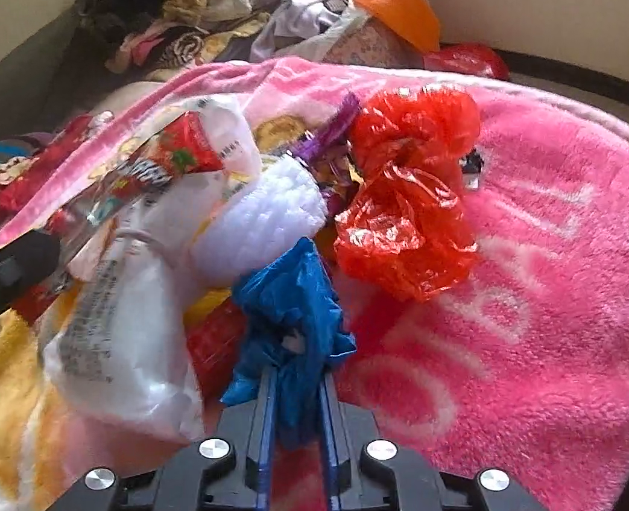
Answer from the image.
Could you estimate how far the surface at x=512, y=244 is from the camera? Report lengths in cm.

About 16.5 centimetres from the camera.

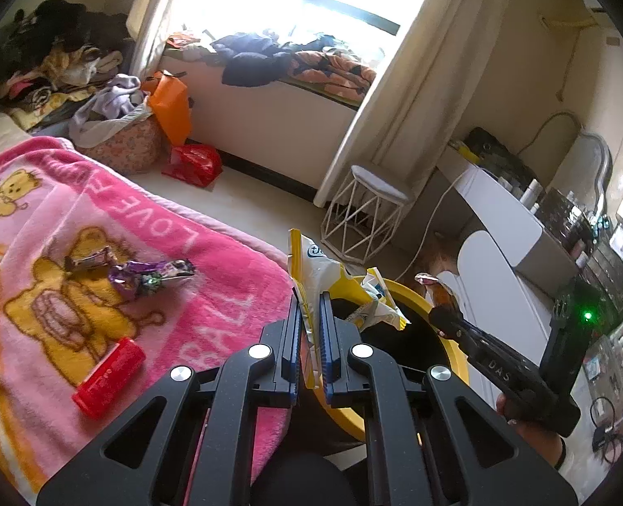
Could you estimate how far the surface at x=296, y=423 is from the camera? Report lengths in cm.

About 28.3 centimetres from the camera.

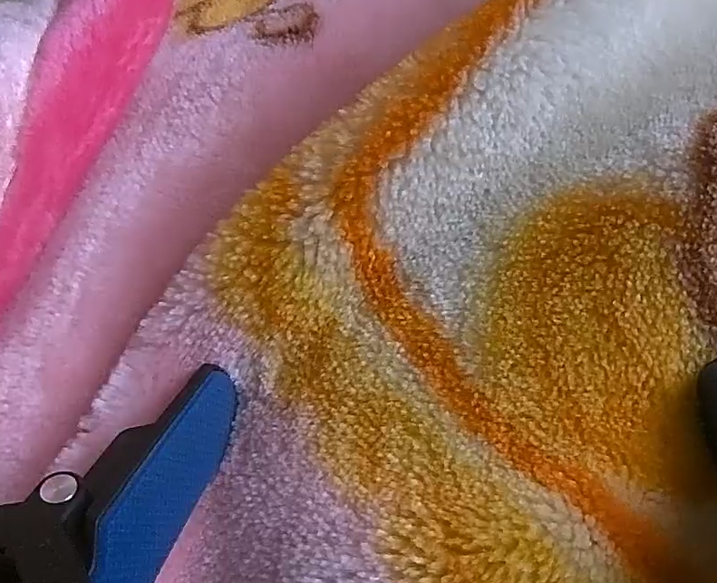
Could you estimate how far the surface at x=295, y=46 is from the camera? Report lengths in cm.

About 15.7 centimetres from the camera.

